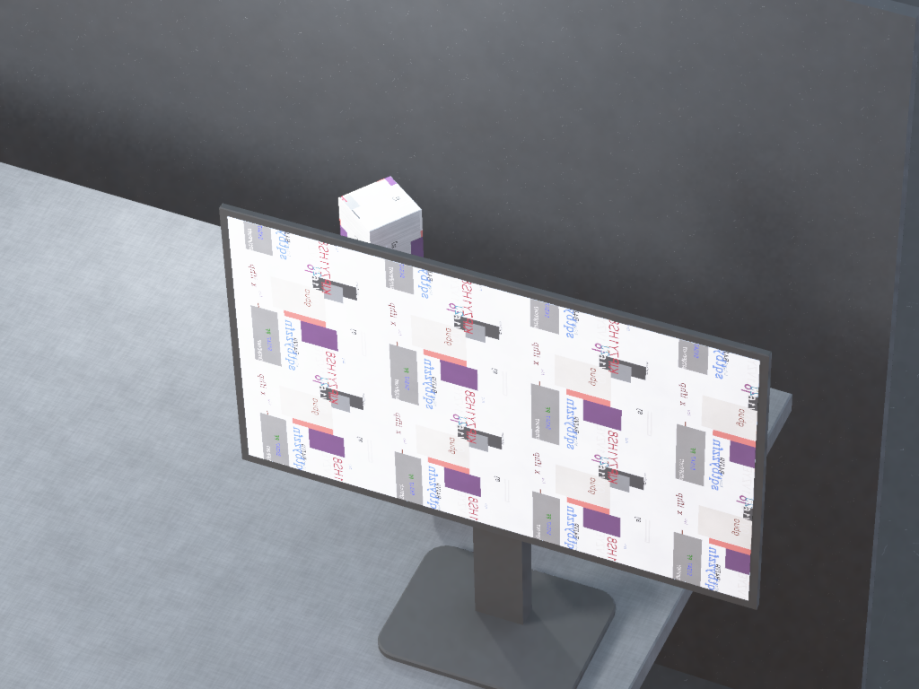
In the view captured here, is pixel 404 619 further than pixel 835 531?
No

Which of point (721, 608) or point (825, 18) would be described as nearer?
point (825, 18)

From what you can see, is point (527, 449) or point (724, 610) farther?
point (724, 610)

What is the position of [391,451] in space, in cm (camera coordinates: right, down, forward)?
(-7.0, 11.0, 371.9)

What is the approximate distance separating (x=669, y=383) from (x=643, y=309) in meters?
1.12

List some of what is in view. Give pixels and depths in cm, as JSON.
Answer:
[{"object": "monitor", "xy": [499, 439], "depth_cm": 364.0}]

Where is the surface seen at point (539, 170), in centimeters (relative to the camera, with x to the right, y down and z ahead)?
(10.0, -21.6, 451.8)

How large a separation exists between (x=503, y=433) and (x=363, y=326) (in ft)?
0.59

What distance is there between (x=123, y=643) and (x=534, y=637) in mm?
436

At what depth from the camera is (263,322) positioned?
12.029 feet

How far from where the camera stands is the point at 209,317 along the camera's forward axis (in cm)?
420.6

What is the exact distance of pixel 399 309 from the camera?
11.717 ft

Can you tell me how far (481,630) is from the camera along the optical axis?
3.83 metres

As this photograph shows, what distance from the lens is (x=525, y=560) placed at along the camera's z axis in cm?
377.8

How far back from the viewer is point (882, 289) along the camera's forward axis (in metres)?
4.40

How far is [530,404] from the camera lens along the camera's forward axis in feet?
11.77

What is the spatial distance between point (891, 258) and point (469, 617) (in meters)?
0.82

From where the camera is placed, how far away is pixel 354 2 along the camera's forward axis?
446.3 cm
